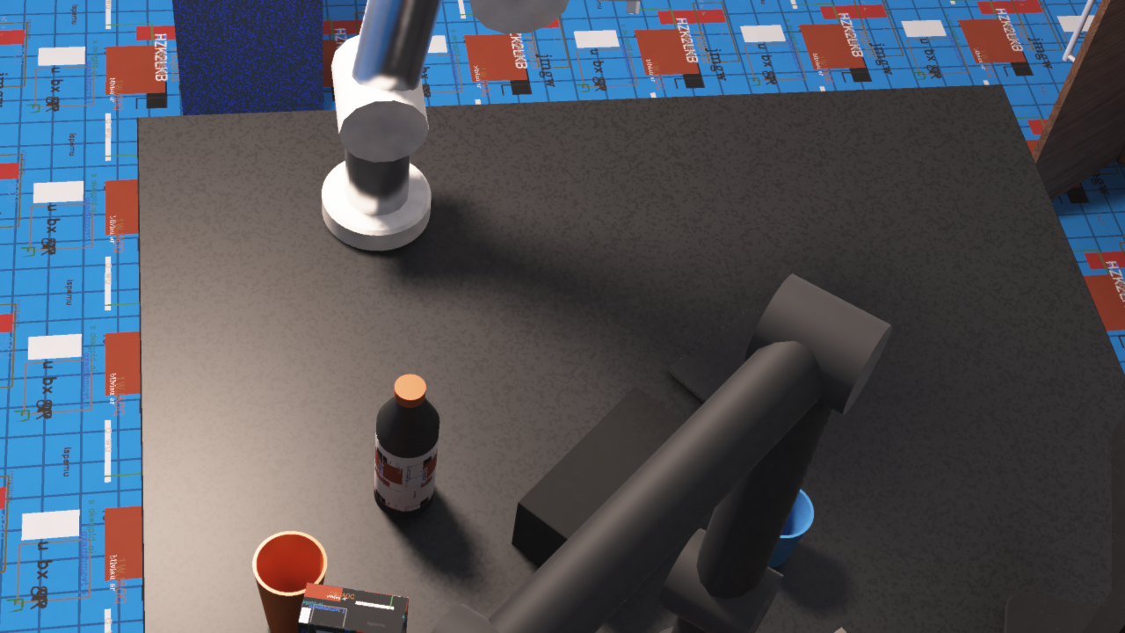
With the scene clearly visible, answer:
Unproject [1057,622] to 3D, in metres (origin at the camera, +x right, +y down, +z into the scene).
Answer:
(0.506, 0.312, 1.808)

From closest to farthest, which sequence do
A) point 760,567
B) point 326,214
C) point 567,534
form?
point 760,567 → point 567,534 → point 326,214

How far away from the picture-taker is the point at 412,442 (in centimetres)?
171.1

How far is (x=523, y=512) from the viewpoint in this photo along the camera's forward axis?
5.745 feet

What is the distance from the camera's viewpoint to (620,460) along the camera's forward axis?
1.789 m

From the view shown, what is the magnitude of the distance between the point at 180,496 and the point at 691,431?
0.718 meters

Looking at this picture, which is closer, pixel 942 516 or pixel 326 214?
pixel 942 516

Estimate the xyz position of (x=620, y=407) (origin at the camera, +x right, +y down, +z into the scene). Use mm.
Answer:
(59, 94, 1829)

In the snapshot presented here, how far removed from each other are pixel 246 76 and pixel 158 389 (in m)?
1.393

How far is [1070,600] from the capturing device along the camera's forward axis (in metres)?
1.826

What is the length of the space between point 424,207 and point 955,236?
2.105ft

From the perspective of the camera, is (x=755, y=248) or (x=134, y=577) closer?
(x=755, y=248)

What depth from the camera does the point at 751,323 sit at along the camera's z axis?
6.593ft

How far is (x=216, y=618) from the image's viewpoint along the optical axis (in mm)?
1725

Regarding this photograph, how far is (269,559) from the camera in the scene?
1681 mm

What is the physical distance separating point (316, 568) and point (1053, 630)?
747 millimetres

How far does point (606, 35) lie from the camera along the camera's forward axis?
139.09 inches
